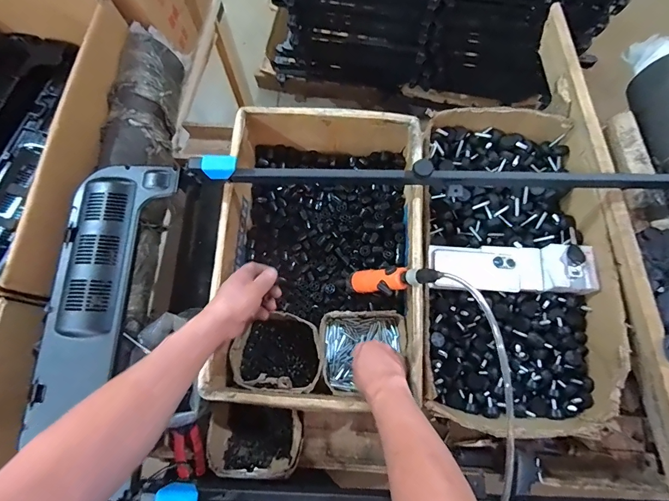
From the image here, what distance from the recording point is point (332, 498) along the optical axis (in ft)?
1.674

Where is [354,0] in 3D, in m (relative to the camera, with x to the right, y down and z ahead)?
(0.069, -0.883, 1.337)

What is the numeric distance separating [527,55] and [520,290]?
1.084m

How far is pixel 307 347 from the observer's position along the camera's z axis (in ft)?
2.390

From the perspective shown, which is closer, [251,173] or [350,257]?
[251,173]

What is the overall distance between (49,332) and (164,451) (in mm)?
346

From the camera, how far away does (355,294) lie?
2.499 ft

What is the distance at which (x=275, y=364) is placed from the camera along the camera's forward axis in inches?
28.52

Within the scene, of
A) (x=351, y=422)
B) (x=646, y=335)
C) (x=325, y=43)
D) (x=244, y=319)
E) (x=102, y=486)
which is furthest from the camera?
(x=325, y=43)

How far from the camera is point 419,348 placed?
598 millimetres

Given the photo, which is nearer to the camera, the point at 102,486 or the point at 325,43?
the point at 102,486

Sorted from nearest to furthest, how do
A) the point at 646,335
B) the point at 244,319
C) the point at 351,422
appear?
the point at 244,319 → the point at 646,335 → the point at 351,422

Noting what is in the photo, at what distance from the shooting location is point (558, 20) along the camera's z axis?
2.538 feet

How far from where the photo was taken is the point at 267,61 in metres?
1.623

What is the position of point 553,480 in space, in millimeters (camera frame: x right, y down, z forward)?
(414, 436, 726)

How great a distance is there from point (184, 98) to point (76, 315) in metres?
0.640

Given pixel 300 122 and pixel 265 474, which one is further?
pixel 300 122

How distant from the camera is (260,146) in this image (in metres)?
0.822

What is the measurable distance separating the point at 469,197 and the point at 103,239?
68.2cm

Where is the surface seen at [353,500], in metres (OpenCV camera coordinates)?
(0.025, 0.334, 0.505)

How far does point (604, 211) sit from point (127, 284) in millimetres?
821

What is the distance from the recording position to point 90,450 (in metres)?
0.391

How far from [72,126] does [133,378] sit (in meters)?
0.473
